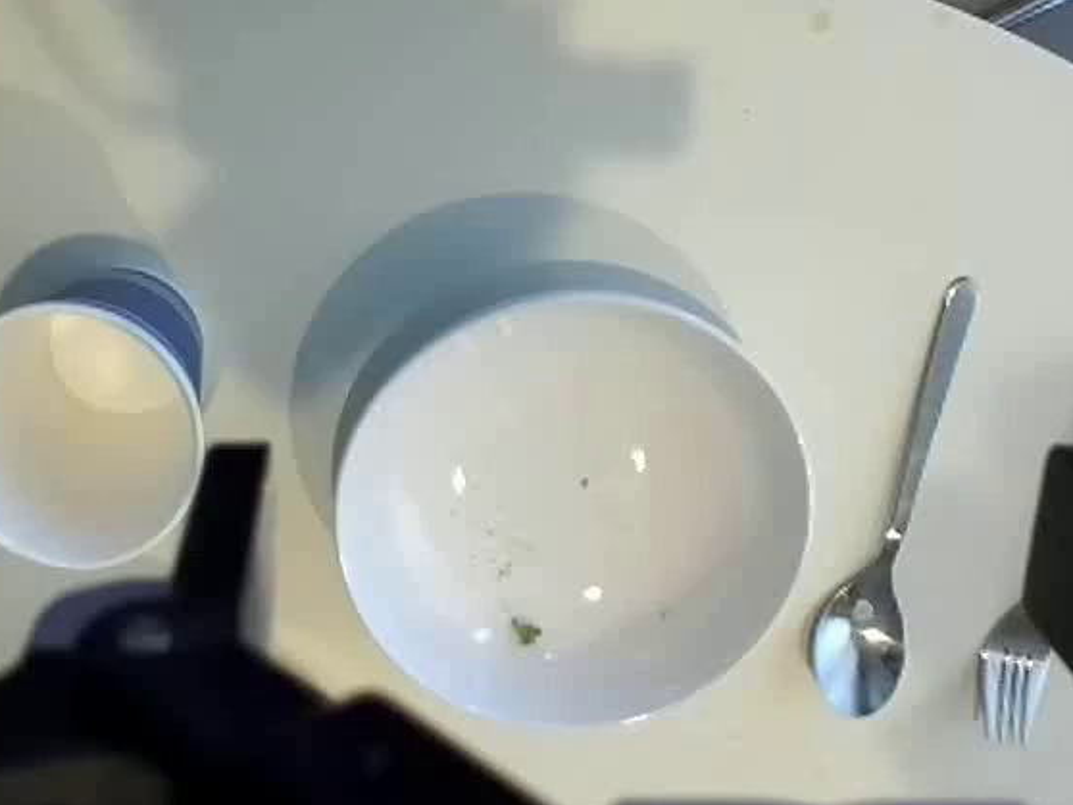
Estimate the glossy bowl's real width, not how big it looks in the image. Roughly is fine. 18 cm.
